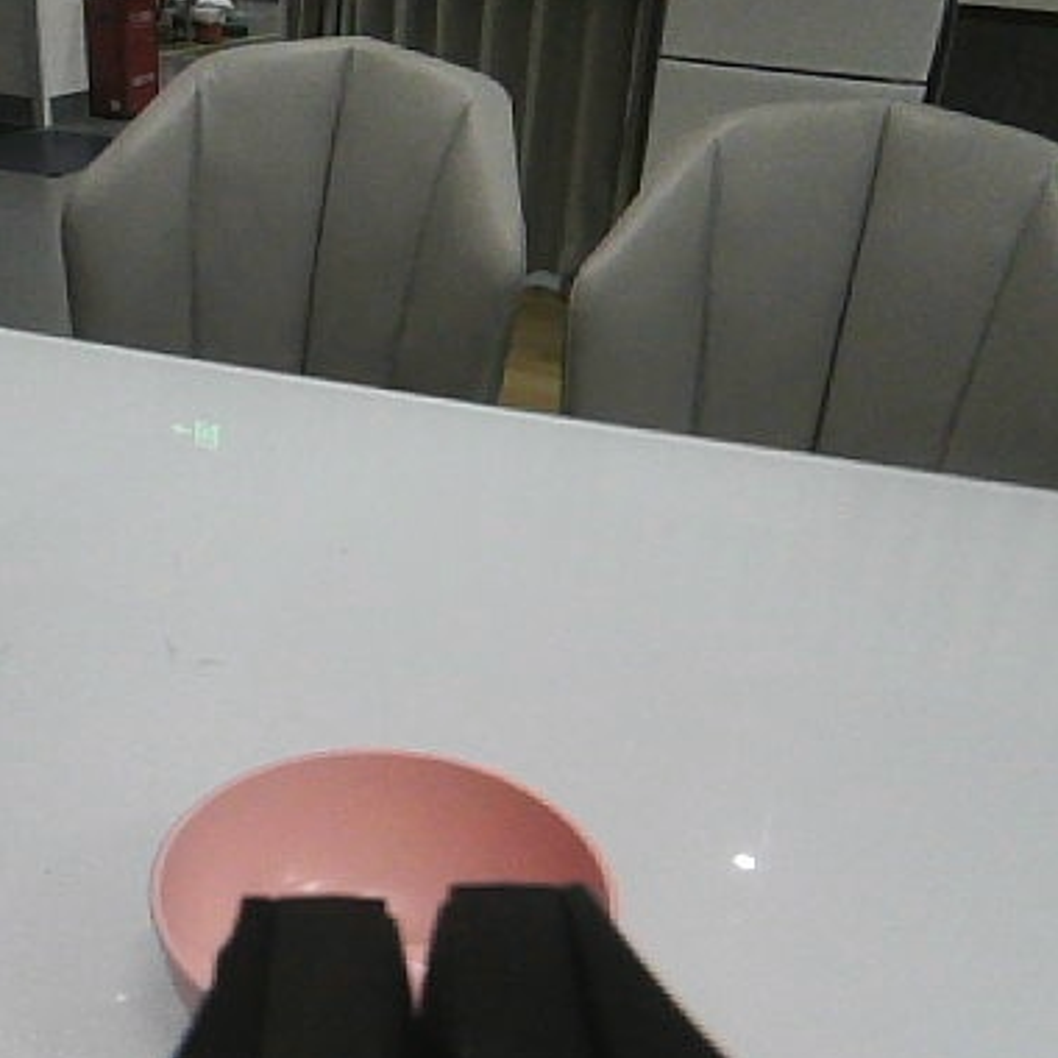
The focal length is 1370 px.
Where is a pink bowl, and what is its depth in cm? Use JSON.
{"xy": [382, 825], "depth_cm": 46.2}
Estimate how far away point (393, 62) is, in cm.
139.7
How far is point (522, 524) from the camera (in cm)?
77.5
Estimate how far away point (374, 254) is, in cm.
139.8
